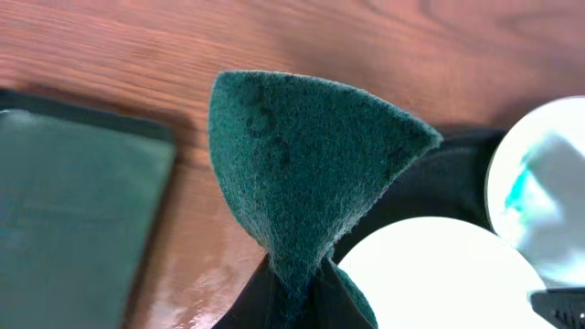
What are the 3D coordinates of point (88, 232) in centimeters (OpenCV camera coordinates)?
(-17.9, 5.9, 25.5)

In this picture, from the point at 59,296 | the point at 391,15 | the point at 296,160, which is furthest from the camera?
the point at 391,15

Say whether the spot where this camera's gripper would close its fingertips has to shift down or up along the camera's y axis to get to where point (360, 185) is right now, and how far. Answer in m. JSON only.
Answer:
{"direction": "up", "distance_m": 0.028}

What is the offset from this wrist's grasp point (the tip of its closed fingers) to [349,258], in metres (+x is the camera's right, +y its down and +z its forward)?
(0.045, 0.041, 0.144)

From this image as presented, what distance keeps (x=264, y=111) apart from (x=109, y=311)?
0.839ft

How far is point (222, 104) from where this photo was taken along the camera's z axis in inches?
3.37

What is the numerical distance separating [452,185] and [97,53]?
1.261 ft

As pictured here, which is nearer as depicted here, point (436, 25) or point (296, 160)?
point (296, 160)

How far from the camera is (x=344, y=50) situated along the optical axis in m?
0.33

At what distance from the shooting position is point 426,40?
34.0 centimetres

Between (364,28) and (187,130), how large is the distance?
0.738ft

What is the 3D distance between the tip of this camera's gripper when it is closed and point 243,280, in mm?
183

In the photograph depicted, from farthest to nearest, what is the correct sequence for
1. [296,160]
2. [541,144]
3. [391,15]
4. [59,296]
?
[391,15]
[541,144]
[59,296]
[296,160]

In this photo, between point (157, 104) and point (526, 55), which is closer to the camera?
point (157, 104)

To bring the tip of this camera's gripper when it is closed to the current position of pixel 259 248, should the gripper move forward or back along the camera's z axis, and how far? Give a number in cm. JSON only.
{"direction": "forward", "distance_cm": 17.3}

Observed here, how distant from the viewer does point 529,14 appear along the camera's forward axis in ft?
1.19

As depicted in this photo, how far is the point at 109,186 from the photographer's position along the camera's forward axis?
26.6cm

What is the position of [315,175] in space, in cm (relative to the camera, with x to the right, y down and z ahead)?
(0.6, 0.3, 7.7)

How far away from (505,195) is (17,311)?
1.440 feet

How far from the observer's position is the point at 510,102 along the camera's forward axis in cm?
32.9

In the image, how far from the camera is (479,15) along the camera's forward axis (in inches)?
13.99

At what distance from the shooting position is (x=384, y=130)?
81 millimetres

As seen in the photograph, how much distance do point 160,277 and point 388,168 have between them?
0.799 feet

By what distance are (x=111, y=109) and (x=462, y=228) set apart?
0.34m

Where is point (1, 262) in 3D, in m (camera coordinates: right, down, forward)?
(-0.242, 0.081, 0.244)

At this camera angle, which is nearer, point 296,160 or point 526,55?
point 296,160

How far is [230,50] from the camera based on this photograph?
31.5cm
